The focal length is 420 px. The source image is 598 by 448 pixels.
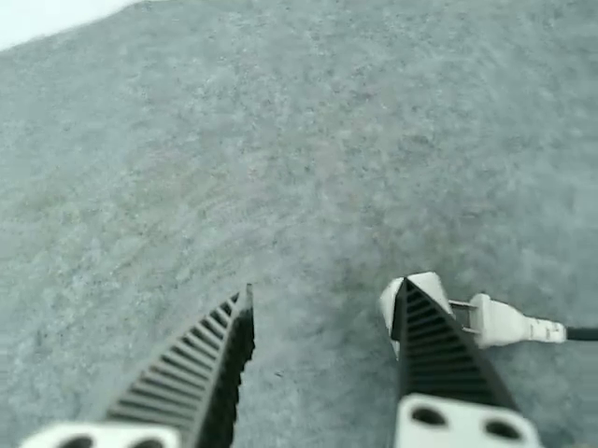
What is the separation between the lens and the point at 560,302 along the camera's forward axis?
7.84 inches

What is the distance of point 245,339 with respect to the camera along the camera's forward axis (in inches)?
4.43

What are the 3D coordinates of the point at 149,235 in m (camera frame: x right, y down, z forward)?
(-0.091, 0.006, 0.259)

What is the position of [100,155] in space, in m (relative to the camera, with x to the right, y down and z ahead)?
(-0.139, -0.049, 0.298)

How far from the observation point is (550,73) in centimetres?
26.3

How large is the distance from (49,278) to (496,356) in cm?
25.1

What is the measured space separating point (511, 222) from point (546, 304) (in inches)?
1.77

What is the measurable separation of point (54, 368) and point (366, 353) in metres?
0.167

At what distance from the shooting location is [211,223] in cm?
25.5

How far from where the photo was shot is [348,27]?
1.035 ft

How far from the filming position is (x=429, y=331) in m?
0.101

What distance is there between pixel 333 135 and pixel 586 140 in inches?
5.65

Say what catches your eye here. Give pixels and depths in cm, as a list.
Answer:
- two-prong plug (505, 322): 18.9 cm

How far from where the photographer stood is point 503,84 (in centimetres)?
26.5

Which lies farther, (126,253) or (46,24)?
(46,24)

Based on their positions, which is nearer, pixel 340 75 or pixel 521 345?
pixel 521 345

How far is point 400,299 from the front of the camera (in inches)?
4.60

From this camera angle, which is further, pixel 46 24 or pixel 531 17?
pixel 46 24
